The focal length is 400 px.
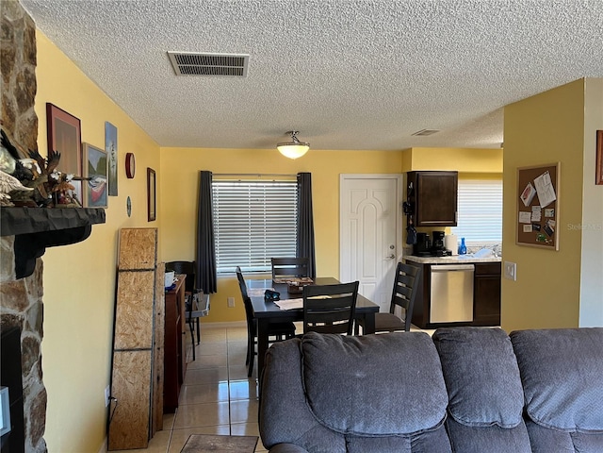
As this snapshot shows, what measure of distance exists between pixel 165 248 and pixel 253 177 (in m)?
1.48

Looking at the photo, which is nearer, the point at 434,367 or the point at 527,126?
the point at 434,367

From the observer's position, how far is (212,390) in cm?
351

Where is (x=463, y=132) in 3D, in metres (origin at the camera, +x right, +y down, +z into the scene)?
(1.68, -0.98, 4.17)

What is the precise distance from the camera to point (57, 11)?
1.60m

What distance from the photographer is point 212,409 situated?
3188 mm

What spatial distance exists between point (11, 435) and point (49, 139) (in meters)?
1.19

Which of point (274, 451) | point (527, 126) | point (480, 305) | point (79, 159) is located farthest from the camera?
point (480, 305)

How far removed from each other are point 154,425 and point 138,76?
7.57 ft

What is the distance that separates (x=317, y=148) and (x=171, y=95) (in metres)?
2.72

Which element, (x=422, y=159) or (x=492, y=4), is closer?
(x=492, y=4)

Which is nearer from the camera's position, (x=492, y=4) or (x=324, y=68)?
(x=492, y=4)

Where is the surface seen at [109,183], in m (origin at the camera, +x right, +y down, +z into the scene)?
(-1.31, -0.29, 2.74)

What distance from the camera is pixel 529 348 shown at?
5.57 feet

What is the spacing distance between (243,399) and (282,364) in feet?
6.50

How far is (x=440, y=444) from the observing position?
154 cm

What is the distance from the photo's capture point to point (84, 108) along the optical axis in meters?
2.30

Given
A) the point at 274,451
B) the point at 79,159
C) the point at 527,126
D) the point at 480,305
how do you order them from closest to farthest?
1. the point at 274,451
2. the point at 79,159
3. the point at 527,126
4. the point at 480,305

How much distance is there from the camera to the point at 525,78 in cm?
246

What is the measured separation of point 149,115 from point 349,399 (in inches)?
111

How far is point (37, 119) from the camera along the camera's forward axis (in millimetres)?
1682

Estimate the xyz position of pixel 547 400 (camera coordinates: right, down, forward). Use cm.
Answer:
(99, 70, 160)

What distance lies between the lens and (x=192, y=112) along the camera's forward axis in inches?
128
